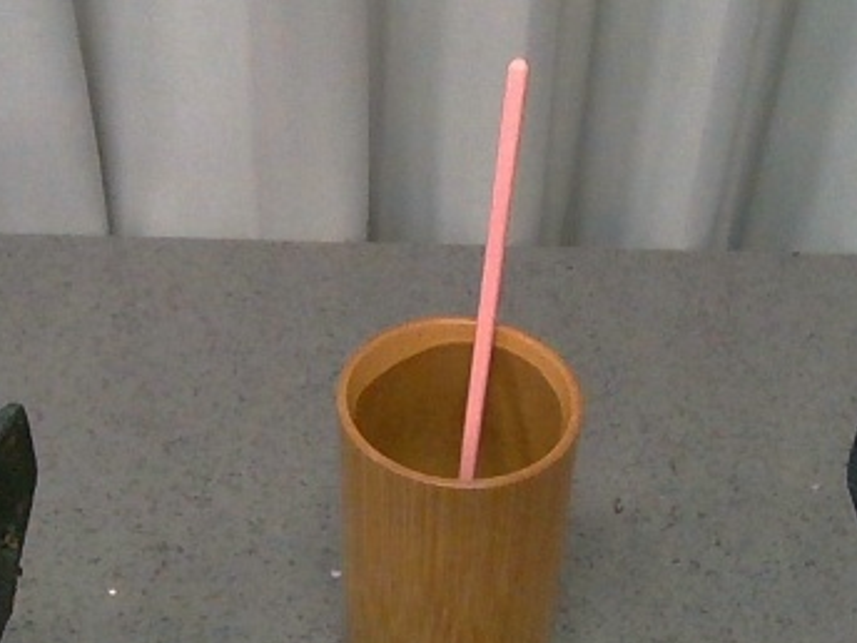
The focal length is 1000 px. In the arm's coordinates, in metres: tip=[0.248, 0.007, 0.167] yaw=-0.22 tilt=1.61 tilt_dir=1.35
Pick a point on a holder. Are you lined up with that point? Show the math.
Holder: pixel (459, 557)
Spot straight below the gripper: below the image
Gap right in the image ≈ 0.025 m
Gap up in the image ≈ 0.147 m
Image right, in the arm's axes = (cos(yaw), sin(yaw)) = (cos(-0.22), sin(-0.22)) = (0.976, -0.218)
Image up, in the arm's axes = (-sin(yaw), cos(yaw)) = (0.218, 0.976)
Move = gap right × image right + gap up × image up = 0.025 × (0.976, -0.218) + 0.147 × (0.218, 0.976) = (0.056, 0.138) m
New position = tip + move = (0.248, 0.007) + (0.056, 0.138) = (0.304, 0.145) m
Distance to move = √(0.056² + 0.138²) = 0.149 m
Lined up (within 0.02 m)? 0.149 ≥ 0.02, so no
